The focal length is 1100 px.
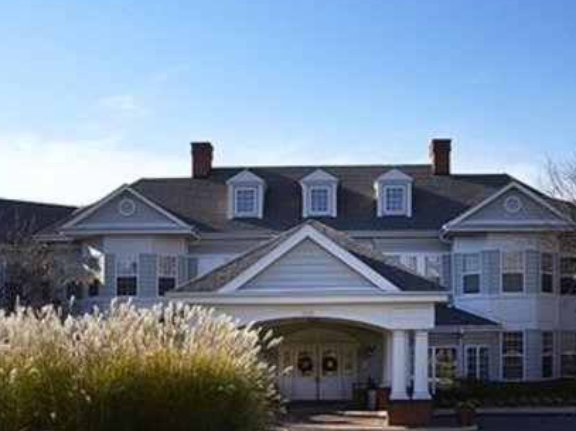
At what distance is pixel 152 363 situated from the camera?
50.1ft

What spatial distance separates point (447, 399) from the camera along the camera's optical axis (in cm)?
3629

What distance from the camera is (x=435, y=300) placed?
27.1 m

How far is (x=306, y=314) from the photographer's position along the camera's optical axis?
27834 mm

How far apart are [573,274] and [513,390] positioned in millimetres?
5471

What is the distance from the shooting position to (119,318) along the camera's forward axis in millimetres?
15936

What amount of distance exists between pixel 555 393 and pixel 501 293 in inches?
157

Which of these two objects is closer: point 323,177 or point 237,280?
point 237,280

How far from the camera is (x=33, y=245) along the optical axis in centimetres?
4000

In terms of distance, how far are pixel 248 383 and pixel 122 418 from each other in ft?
6.25

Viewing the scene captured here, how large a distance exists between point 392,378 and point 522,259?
12.3 meters

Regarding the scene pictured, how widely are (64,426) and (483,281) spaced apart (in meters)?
26.3

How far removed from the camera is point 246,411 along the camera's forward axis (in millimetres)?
15810

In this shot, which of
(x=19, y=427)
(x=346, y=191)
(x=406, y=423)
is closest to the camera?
(x=19, y=427)

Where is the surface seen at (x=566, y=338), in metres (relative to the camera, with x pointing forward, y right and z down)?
(40.17, 10.27, 4.53)

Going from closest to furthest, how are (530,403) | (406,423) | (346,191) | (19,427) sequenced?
(19,427) → (406,423) → (530,403) → (346,191)

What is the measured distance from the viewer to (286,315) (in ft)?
91.7

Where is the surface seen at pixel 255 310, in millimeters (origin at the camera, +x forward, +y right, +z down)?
(28048, -829, 2418)

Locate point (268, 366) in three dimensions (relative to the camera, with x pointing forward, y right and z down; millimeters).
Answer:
(17007, -307, 2346)

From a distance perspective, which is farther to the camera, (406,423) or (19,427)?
(406,423)

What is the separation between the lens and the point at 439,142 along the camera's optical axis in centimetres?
4334

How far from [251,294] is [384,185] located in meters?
14.4

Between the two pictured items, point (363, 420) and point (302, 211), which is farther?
point (302, 211)
